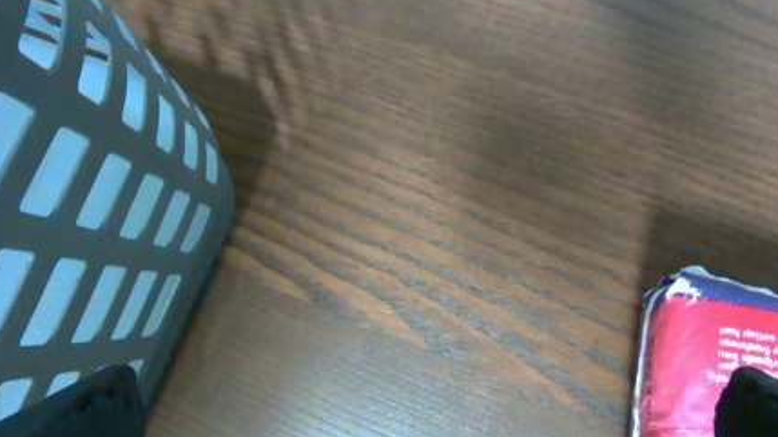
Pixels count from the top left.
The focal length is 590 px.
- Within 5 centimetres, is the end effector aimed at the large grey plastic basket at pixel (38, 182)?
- nope
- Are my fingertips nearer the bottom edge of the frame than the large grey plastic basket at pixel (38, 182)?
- yep
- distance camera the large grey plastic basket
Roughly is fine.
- 15 centimetres
